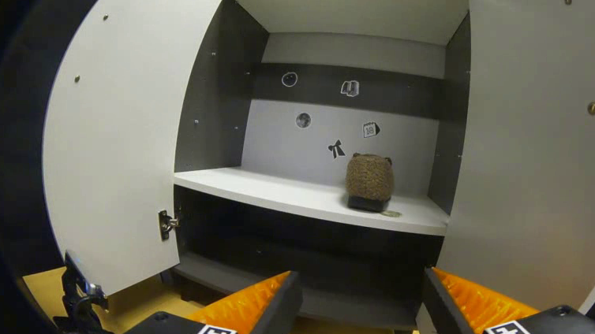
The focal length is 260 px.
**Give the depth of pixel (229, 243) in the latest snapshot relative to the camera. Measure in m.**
about 0.574 meters

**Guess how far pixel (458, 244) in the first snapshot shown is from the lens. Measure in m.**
about 0.242 meters

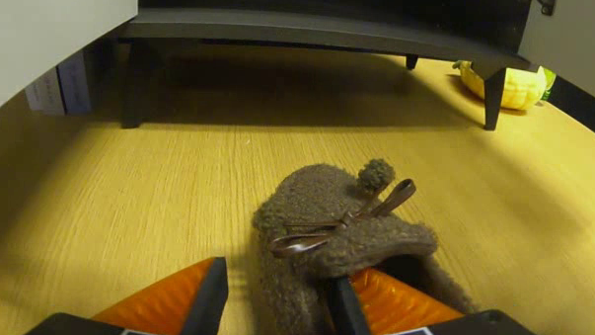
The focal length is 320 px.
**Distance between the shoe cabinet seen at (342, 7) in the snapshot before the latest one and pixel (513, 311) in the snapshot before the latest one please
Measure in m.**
about 0.618 meters

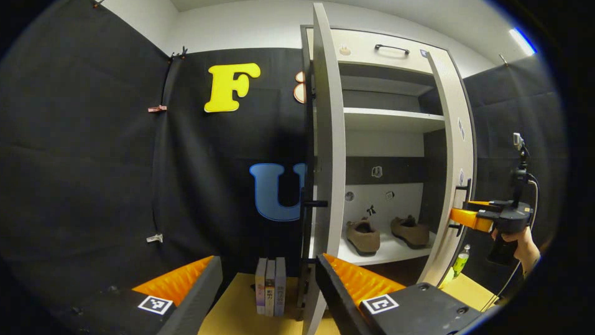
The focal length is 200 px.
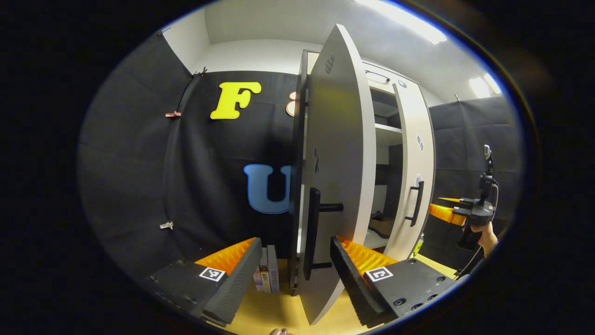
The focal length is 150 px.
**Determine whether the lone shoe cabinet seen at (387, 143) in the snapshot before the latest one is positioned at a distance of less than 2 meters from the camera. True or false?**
true

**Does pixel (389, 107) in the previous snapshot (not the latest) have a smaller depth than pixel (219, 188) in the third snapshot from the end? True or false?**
false

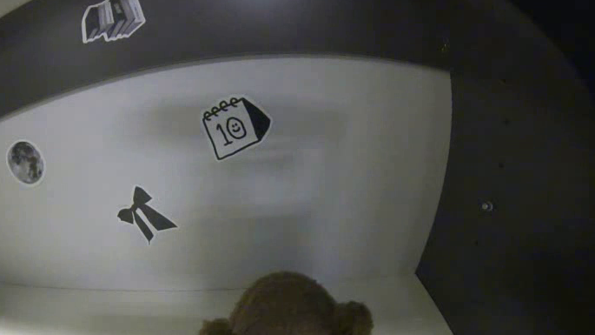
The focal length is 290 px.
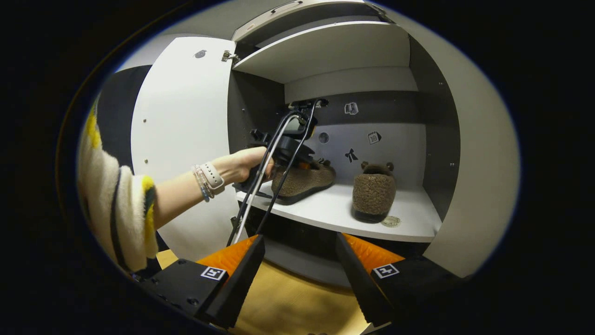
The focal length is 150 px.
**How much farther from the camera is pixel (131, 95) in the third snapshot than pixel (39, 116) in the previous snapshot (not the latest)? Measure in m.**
0.434 meters

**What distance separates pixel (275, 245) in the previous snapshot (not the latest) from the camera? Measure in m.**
about 0.211 meters

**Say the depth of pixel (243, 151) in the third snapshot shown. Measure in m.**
about 0.925 meters

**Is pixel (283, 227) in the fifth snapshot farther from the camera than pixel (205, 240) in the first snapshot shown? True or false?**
false

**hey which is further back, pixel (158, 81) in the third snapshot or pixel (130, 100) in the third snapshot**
pixel (158, 81) in the third snapshot

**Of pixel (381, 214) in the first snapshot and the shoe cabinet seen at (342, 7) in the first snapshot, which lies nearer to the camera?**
pixel (381, 214) in the first snapshot

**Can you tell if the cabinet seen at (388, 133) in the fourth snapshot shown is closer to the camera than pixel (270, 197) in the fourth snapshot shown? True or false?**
true

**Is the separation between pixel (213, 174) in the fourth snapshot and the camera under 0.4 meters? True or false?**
false

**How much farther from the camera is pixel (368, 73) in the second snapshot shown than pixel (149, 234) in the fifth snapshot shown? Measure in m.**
0.352 meters

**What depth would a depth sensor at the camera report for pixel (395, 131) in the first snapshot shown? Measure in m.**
about 0.560 meters

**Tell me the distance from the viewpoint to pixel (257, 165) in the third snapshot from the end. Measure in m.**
about 0.820 meters

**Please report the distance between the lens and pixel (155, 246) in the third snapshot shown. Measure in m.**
about 0.715 meters

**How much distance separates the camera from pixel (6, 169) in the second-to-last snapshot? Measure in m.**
about 0.135 meters

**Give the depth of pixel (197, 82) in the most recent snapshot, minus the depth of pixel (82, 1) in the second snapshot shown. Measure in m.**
0.119 meters

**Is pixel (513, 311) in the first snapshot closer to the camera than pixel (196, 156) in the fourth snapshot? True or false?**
true

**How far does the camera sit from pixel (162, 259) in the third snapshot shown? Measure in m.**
about 0.743 meters

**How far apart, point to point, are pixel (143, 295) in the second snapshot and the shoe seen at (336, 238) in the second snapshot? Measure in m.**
about 0.087 meters

